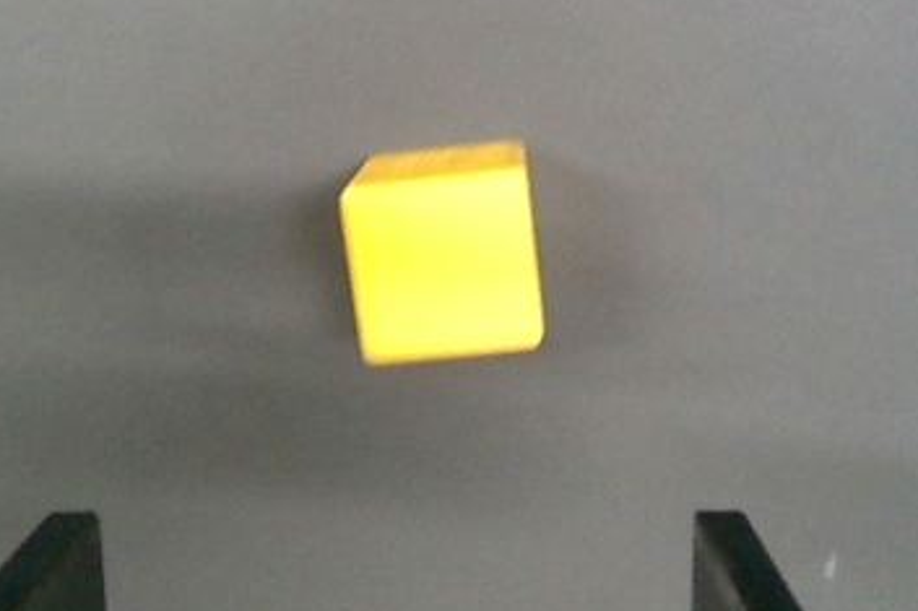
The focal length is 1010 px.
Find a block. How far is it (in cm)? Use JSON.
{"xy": [440, 219], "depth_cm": 26.6}
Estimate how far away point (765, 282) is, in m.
0.318
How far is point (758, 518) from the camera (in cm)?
33.3
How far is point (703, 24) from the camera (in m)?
0.305
